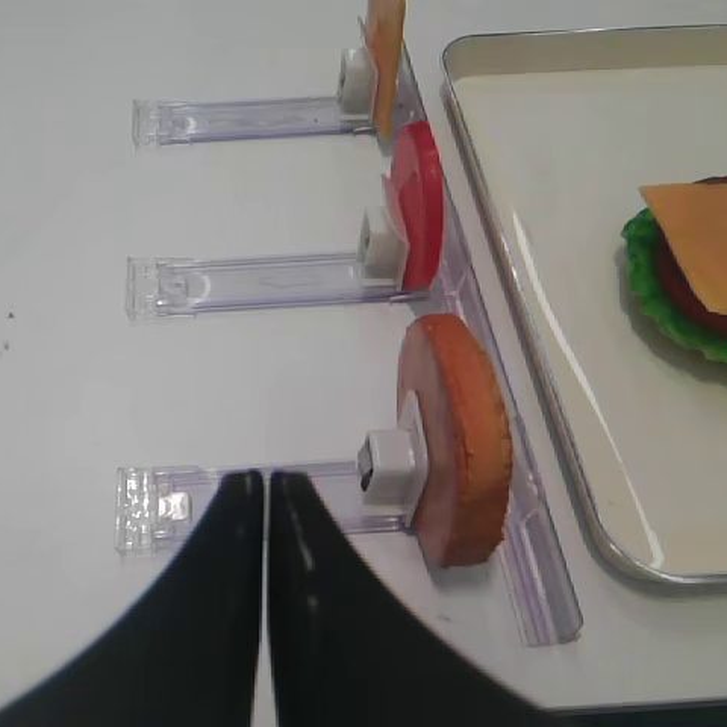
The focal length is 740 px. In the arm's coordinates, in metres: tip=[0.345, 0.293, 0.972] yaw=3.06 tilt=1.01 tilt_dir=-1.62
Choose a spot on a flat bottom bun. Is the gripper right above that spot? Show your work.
Flat bottom bun: at (459, 439)
Going straight down, the gripper lands at: (288, 722)
Gap right in the image ≈ 0.062 m
Gap up in the image ≈ 0.071 m
Image right, in the arm's axes = (cos(yaw), sin(yaw)) = (cos(3.06), sin(3.06)) = (-0.997, 0.082)
Image up, in the arm's axes = (-sin(yaw), cos(yaw)) = (-0.082, -0.997)
Move = gap right × image right + gap up × image up = 0.062 × (-0.997, 0.082) + 0.071 × (-0.082, -0.997) = (-0.068, -0.066) m
Target = tip + move = (0.345, 0.293) + (-0.068, -0.066) = (0.277, 0.227) m
Length of the move = √((-0.068)² + (-0.066)²) = 0.095 m
Lined up (within 0.02 m)? 0.095 ≥ 0.02, so no
